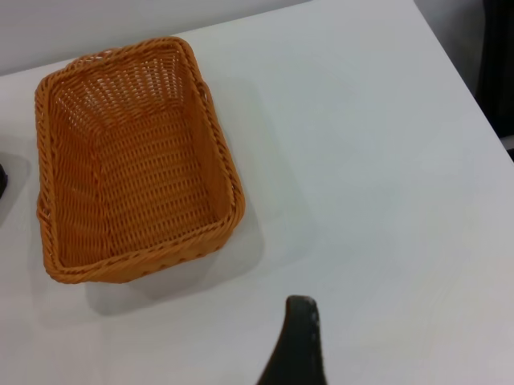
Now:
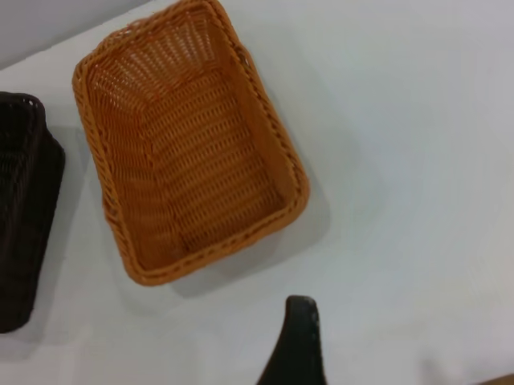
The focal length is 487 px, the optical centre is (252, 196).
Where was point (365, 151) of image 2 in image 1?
[304, 195]
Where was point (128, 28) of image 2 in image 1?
[100, 54]
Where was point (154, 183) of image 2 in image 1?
[95, 199]
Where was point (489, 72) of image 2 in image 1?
[421, 141]
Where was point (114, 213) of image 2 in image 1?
[47, 212]
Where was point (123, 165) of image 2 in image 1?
[67, 174]
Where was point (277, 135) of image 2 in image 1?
[223, 158]
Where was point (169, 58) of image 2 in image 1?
[134, 89]
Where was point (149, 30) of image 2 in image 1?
[119, 60]
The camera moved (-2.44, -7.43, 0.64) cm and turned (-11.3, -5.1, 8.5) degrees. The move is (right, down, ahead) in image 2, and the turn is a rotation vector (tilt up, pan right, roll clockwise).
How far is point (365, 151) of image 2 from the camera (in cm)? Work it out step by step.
Same point in image 1: (304, 195)
Lens distortion: small
Without the rotation = (304, 195) rotated by (11.3, 5.1, -8.5) degrees = (342, 86)
Shift in y = 86 - 151 = -65 px
Pixels from centre = 86 - 196 = -110 px
Depth = (focal length · move down - pixels from centre · move ahead) / shift = (487 · (-7.43) - (-110) · 0.64) / (-65) = (-3618.41 - (-70.4)) / (-65) = -3548.01 / (-65) = 54.6 cm
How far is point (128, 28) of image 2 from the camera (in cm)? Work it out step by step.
Same point in image 1: (100, 54)
Lens distortion: small
Without the rotation = (100, 54) rotated by (11.3, 5.1, -8.5) degrees = (109, -29)
Shift in y = -29 - 28 = -57 px
Pixels from centre = -29 - 196 = -225 px
Depth = (focal length · move down - pixels from centre · move ahead) / shift = (487 · (-7.43) - (-225) · 0.64) / (-57) = (-3618.41 - (-144)) / (-57) = -3474.41 / (-57) = 61.0 cm
